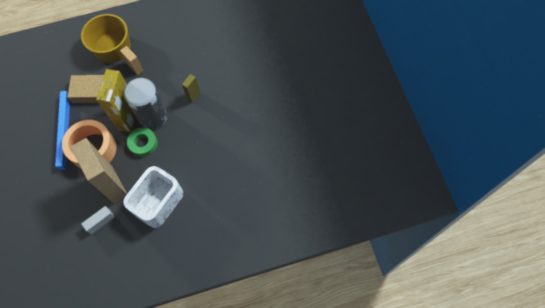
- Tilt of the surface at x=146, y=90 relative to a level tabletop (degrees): 0
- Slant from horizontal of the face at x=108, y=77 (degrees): 0
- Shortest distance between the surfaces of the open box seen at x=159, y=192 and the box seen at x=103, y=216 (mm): 39
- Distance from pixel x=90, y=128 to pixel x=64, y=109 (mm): 86
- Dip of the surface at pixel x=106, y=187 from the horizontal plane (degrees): 90
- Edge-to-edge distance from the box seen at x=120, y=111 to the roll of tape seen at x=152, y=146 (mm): 10
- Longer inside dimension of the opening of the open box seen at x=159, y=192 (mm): 88
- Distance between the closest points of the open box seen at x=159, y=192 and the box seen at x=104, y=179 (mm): 25
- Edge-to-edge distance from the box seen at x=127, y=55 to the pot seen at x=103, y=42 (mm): 11
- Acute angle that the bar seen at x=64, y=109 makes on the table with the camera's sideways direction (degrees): 84
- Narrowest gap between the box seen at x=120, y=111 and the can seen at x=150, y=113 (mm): 7
